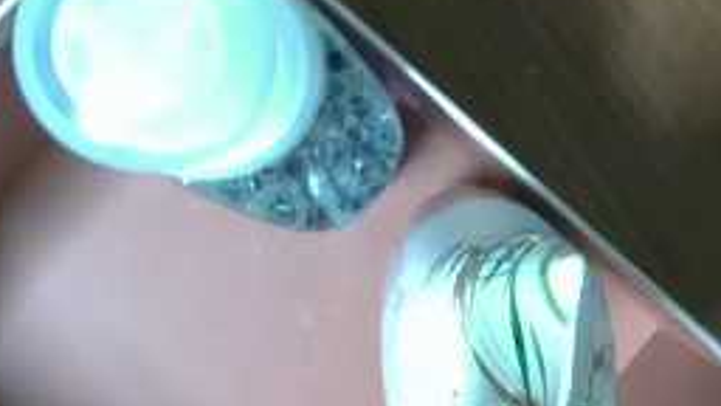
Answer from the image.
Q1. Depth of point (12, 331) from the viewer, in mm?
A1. 307mm

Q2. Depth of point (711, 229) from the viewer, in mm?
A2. 298mm

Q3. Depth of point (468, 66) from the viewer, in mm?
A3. 297mm

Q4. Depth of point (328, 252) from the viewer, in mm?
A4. 302mm

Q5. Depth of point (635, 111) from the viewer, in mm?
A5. 296mm

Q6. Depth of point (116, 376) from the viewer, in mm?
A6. 307mm

